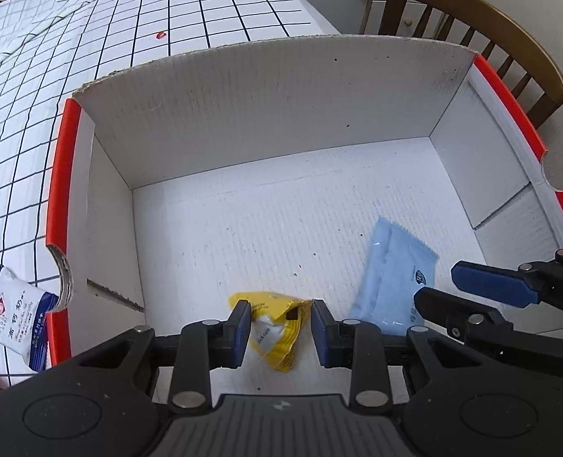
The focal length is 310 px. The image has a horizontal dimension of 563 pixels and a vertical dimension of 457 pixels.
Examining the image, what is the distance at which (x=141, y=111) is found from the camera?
16.5 centimetres

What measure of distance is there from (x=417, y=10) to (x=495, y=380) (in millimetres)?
791

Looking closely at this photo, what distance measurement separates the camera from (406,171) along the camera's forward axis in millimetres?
250

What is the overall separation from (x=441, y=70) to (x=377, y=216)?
0.410 ft

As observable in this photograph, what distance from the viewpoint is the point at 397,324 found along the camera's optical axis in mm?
177

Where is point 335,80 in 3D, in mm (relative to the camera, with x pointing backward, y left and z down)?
(-186, -35, -97)

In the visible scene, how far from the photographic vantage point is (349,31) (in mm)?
697

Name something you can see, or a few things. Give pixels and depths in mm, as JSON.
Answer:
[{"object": "yellow snack packet", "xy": [279, 339], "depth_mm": 154}, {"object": "open white cardboard box", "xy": [268, 93], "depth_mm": 184}, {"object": "checked tablecloth", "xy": [76, 60], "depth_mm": 306}]

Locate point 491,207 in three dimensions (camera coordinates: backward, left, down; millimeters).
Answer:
(-203, -164, -17)

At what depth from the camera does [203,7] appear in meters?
0.35

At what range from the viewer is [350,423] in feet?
0.17

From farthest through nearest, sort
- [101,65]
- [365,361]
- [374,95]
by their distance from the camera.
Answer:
[101,65]
[374,95]
[365,361]

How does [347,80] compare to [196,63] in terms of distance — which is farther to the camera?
[347,80]

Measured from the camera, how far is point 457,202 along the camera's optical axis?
242mm

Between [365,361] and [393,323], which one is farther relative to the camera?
[393,323]

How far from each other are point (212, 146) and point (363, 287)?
0.14 metres

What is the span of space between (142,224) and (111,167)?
51mm

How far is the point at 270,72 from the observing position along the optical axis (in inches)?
6.68
